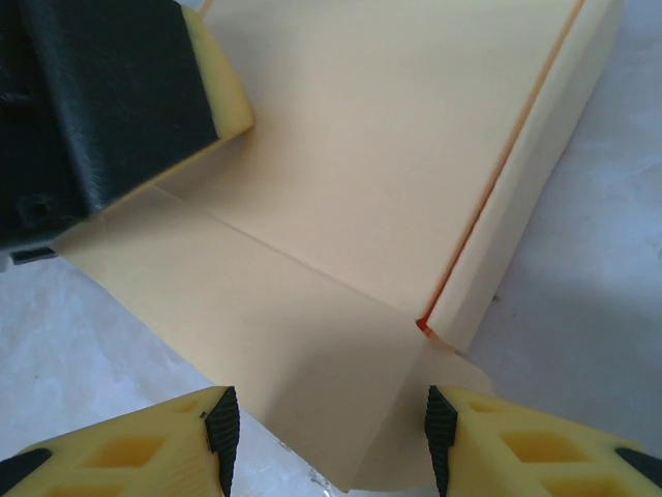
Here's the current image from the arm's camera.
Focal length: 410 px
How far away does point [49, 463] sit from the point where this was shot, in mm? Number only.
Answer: 60
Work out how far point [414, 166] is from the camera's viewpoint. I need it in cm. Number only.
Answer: 10.2
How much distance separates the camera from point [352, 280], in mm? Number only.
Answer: 101
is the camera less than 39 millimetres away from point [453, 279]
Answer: No.
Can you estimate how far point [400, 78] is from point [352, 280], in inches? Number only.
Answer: 2.3
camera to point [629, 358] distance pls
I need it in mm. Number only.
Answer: 106
